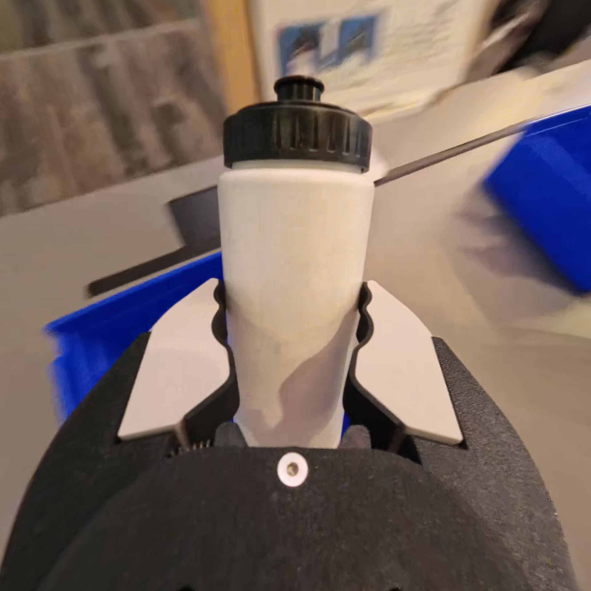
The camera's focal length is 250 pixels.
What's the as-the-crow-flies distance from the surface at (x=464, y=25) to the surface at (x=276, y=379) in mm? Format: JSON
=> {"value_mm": 463}
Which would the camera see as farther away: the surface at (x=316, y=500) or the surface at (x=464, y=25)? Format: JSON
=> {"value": "surface at (x=464, y=25)"}
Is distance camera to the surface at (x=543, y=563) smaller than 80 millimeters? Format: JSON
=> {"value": true}
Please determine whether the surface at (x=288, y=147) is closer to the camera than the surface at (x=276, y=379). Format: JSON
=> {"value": true}
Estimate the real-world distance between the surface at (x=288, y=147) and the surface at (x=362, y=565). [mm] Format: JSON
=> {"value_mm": 103}
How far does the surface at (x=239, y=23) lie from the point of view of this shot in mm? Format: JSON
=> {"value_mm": 213}
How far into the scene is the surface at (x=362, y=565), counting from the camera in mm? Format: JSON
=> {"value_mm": 38}
